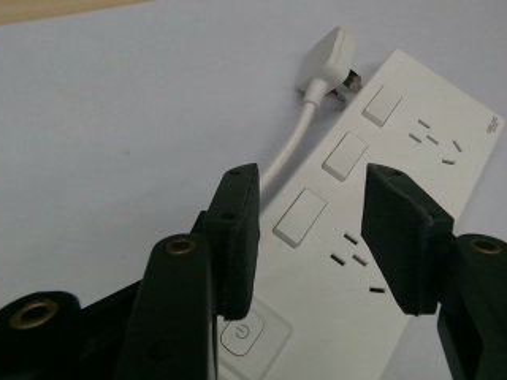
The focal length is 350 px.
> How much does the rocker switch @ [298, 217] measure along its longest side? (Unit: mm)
The estimated length of the rocker switch @ [298, 217] is 29 mm.
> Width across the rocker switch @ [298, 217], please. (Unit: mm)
The physical width of the rocker switch @ [298, 217] comes out to 14 mm.
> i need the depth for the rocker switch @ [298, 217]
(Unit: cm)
Relative to the camera, the rocker switch @ [298, 217] sits at a depth of 16.9 cm.
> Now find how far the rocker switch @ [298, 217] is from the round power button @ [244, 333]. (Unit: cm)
The 3D distance between the round power button @ [244, 333] and the rocker switch @ [298, 217] comes to 5.8 cm.
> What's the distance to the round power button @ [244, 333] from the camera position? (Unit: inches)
The estimated depth of the round power button @ [244, 333] from the camera is 5.6 in.
